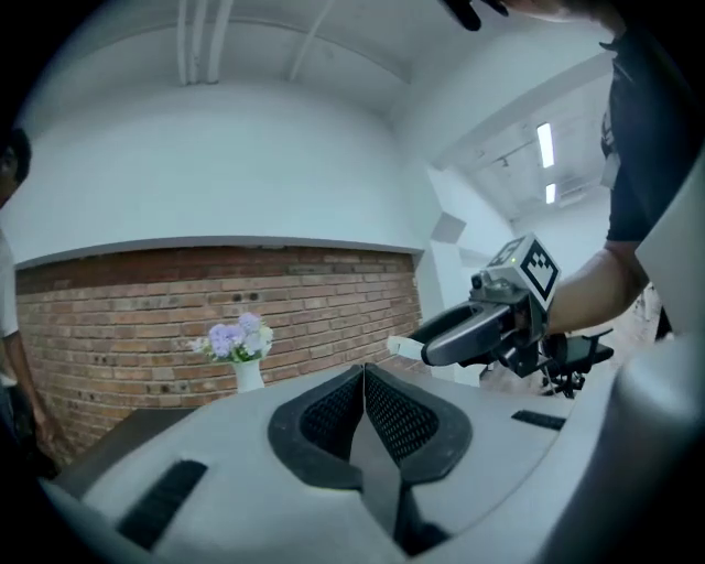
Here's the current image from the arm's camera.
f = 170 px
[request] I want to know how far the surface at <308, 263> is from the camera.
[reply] Roughly 0.816 m.
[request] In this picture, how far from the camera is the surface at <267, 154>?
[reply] It's 0.656 m away.
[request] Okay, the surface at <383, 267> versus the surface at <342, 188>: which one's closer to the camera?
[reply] The closer one is the surface at <342, 188>.
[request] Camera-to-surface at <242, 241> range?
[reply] It's roughly 0.599 m from the lens.
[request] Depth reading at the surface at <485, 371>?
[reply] Looks like 1.492 m.
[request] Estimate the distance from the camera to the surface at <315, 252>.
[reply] 0.846 m from the camera.
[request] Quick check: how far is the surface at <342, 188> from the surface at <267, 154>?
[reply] Roughly 0.437 m.
